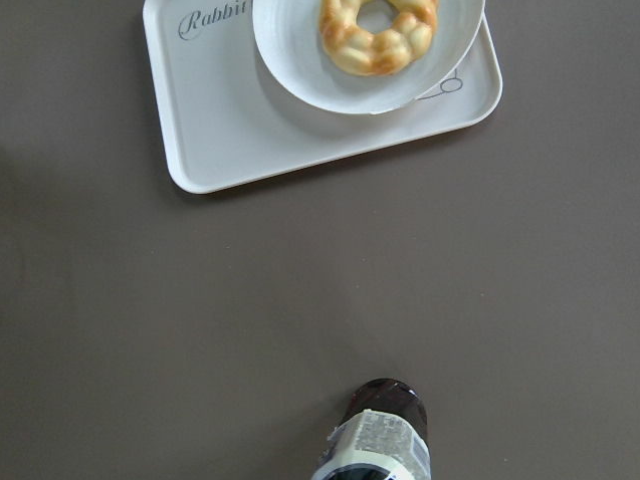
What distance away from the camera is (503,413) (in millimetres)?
370

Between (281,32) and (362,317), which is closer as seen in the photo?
(362,317)

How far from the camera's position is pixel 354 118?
41.3 cm

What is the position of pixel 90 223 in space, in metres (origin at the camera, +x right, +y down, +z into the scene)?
(-0.228, -0.017, 0.464)

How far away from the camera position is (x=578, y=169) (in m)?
0.373

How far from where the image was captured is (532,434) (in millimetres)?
365

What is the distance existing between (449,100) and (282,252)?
0.196 m

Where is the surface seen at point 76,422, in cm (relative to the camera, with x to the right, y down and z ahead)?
(-23.5, 17.7, 44.9)

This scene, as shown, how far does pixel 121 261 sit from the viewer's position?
453 millimetres

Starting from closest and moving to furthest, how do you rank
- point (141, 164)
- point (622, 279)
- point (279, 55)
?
point (622, 279) → point (279, 55) → point (141, 164)

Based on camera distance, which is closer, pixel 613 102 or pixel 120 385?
pixel 613 102

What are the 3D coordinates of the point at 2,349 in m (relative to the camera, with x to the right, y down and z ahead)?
(-0.324, 0.112, 0.474)

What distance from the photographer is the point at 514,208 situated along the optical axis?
0.381m

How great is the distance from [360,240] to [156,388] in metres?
0.235

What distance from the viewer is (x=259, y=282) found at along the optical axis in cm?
42.2

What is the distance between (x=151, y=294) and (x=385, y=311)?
0.222 metres

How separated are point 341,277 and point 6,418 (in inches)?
14.56

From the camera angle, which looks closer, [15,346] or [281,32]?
[281,32]

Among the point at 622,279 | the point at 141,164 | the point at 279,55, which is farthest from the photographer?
the point at 141,164

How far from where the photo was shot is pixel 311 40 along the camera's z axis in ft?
1.389

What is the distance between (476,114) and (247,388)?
310 mm

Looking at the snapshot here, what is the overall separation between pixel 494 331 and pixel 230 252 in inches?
9.41

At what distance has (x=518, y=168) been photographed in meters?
0.382
